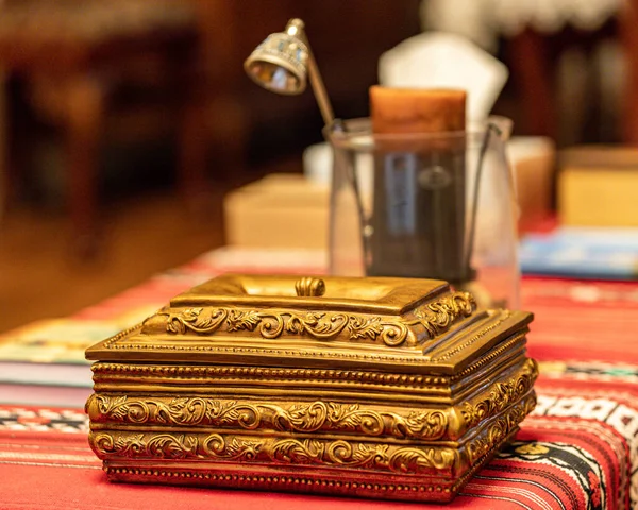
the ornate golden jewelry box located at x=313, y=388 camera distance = 34.3in
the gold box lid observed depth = 34.6in
